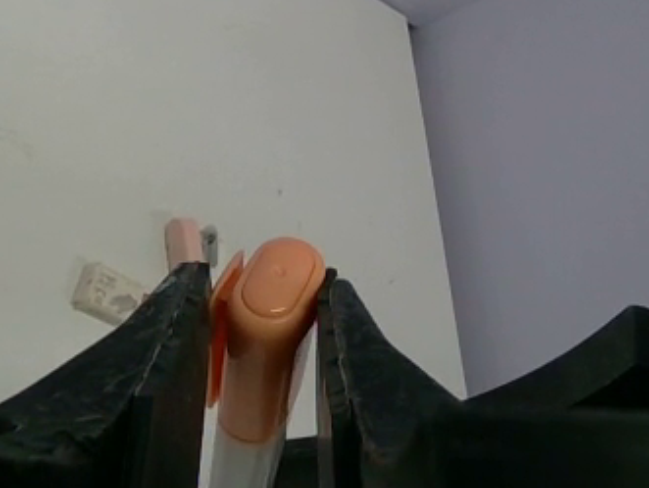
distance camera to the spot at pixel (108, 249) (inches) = 21
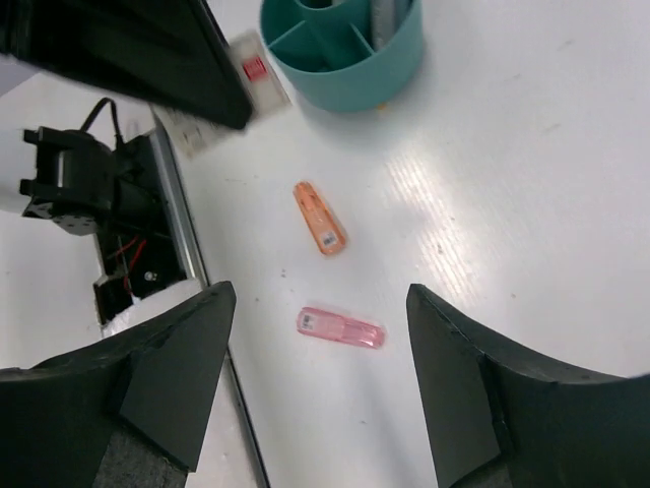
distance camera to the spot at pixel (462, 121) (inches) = 16
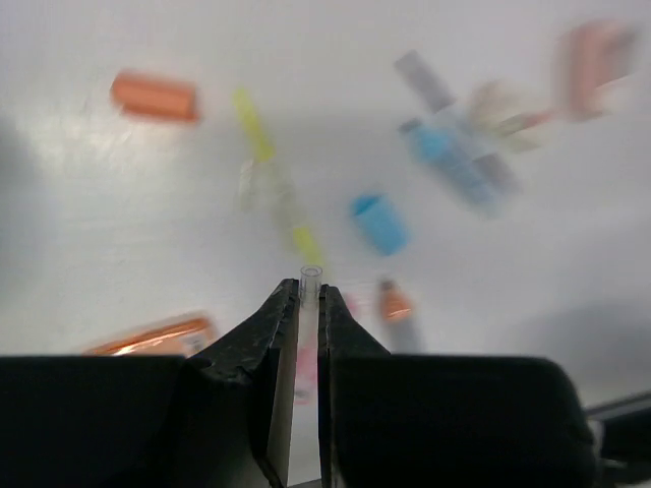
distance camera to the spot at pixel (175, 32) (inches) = 8
